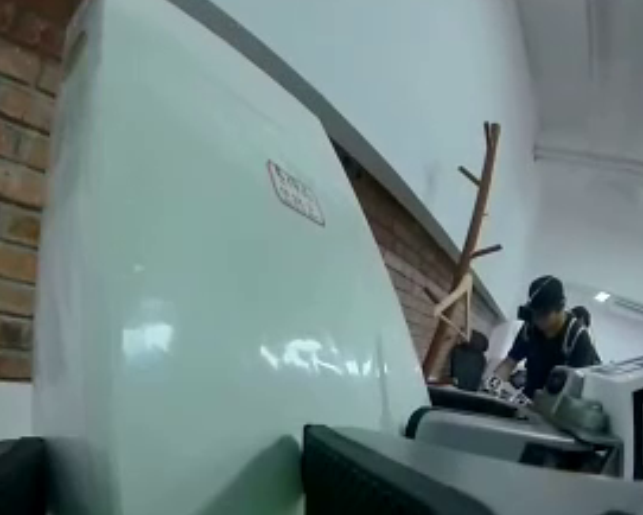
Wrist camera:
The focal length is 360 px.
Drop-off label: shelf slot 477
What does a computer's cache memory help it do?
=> Reach frequently used data faster.
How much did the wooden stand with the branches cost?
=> I can't tell its price from the photo.
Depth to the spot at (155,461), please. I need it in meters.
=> 0.069 m
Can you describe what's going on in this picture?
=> A large, glossy pale green object with a small label fills much of the view, with a brick wall, a wooden coat stand and a person in dark clothes and a cap behind it.
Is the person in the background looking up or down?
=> The person is looking down.
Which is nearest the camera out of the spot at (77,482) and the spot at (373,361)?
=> the spot at (77,482)
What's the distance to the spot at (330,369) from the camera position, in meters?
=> 0.137 m
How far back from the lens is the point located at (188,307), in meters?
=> 0.093 m
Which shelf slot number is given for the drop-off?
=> The drop-off is at shelf slot 477.
